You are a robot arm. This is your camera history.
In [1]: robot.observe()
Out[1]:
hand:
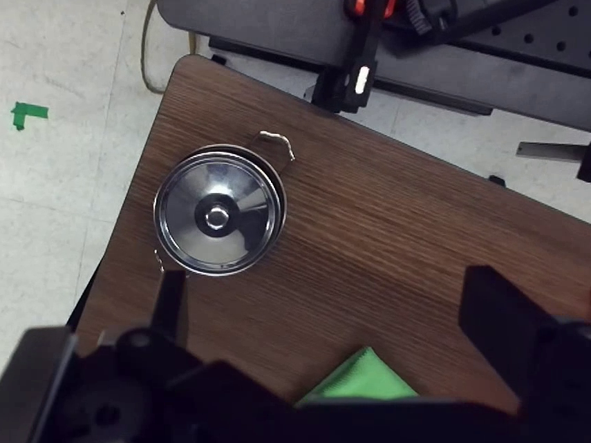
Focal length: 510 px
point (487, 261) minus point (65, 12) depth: -0.597 metres
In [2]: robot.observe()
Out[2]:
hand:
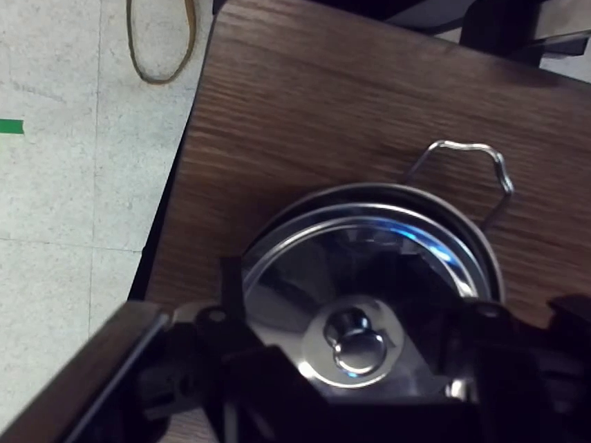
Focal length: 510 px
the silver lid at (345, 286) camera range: 0.167 metres
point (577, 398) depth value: 0.123 metres
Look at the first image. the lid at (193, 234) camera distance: 0.373 metres
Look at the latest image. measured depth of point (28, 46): 0.834 metres
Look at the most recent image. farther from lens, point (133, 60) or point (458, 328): point (133, 60)
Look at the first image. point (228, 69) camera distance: 0.400 metres
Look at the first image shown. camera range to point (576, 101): 0.423 metres
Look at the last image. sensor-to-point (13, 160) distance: 0.876 metres
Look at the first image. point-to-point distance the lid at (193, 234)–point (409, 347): 0.217 metres
